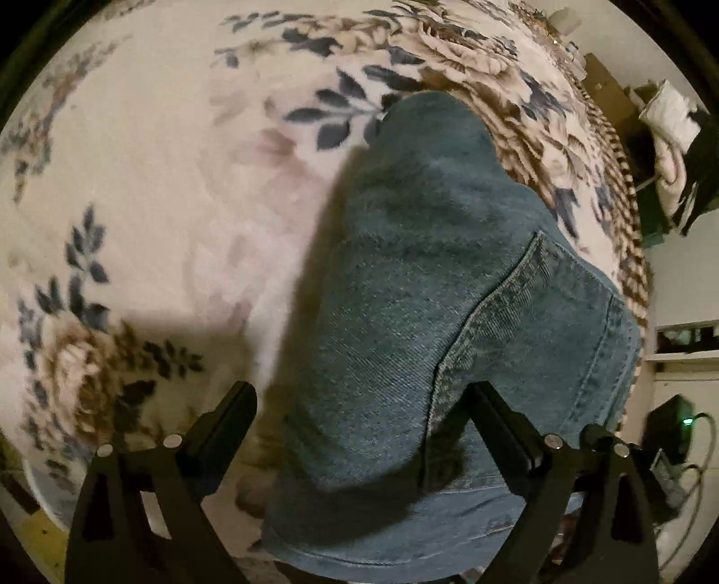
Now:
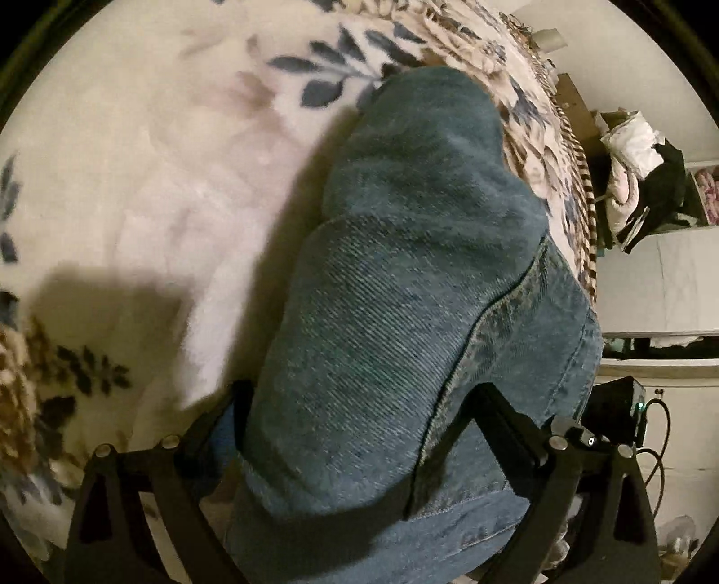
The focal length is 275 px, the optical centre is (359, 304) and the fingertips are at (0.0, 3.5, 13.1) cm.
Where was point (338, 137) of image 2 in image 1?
[351, 170]
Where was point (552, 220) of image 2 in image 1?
[579, 210]
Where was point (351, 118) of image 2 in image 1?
[361, 152]
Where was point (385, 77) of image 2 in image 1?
[386, 109]
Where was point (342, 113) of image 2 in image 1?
[353, 149]
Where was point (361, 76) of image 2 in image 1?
[363, 113]
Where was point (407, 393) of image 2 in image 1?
[402, 369]
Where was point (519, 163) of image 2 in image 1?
[534, 159]
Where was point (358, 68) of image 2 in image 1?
[360, 107]
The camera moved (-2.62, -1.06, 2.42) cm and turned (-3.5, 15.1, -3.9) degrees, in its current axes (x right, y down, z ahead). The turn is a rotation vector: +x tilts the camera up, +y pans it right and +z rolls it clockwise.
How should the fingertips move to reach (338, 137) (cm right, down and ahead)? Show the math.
In image 1: (351, 170)
Lens distortion: large, but it mostly cancels out here
With the camera's turn undone = (351, 170) rotated by (3.5, -15.1, 3.9) degrees = (285, 140)
Shift in x = 285 - 338 = -53 px
Pixels from centre = 285 - 359 = -74 px
Depth = (focal length * move right - pixels from centre * move ahead) / shift = (275 * (-2.62) - (-74) * 2.42) / (-53) = (-720.5 - (-179.08)) / (-53) = -541.42 / (-53) = 10.2 cm
Right of the camera ≈ -0.9 cm
Down from the camera ≈ -7.2 cm
Offset = (right, down, depth) - fingertips = (-0.9, -7.2, 10.2) - (0.0, 3.5, 13.1) = (-0.9, -10.7, -2.9) cm
Between the fingers? no
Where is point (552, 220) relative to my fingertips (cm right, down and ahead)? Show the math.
In image 1: (579, 210)
Lens distortion: too large to triangulate
Depth ≈ 23.1 cm
Right of the camera ≈ 20.6 cm
Down from the camera ≈ -9.1 cm
Offset = (right, down, depth) - fingertips = (20.6, -9.1, 23.1) - (0.0, 3.5, 13.1) = (20.6, -12.6, 10.0) cm
Between the fingers? no
